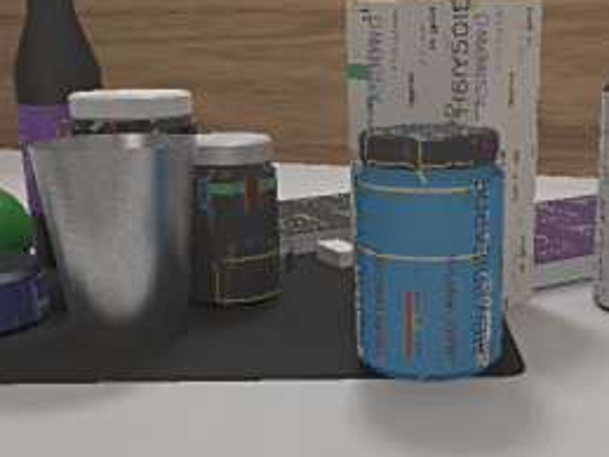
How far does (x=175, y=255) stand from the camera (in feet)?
1.581

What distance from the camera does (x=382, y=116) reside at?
1.754 feet

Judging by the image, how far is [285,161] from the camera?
4.002ft

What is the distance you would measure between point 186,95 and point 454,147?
0.807ft

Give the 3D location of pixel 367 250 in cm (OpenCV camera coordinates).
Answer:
(3.0, 1.0, 41.9)

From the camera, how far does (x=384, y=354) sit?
42.1 centimetres

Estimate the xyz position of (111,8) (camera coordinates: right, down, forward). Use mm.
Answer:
(-264, -302, 1304)

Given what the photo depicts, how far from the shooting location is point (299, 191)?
987mm

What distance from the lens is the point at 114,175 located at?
1.483 feet

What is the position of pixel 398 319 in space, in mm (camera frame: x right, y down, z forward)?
(43, 42, 413)

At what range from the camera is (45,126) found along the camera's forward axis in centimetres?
64.8

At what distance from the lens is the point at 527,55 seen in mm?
508

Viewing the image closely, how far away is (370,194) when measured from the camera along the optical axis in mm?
411
